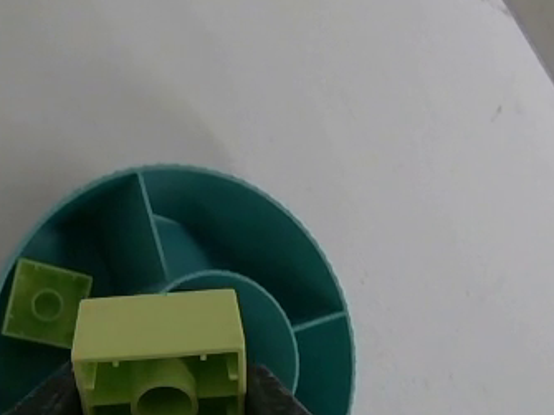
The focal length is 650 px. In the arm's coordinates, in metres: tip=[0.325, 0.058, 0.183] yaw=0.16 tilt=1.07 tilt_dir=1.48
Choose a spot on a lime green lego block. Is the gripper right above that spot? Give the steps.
Lime green lego block: at (159, 361)
Where the gripper would land: (166, 375)
Gap right in the picture ≈ -0.009 m
Gap up in the picture ≈ 0.002 m
Picture right, in the arm's axes = (cos(yaw), sin(yaw)) = (cos(0.16), sin(0.16)) = (0.987, 0.159)
Picture up, in the arm's axes = (-sin(yaw), cos(yaw)) = (-0.159, 0.987)
Move = gap right · picture right + gap up · picture up = -0.009 · (0.987, 0.159) + 0.002 · (-0.159, 0.987) = (-0.009, 0.001) m
Goal = tip + move = (0.325, 0.058) + (-0.009, 0.001) = (0.316, 0.059) m
Length of the move = √((-0.009)² + 0.001²) = 0.009 m
Lined up (within 0.02 m)? 0.009 < 0.02, so yes
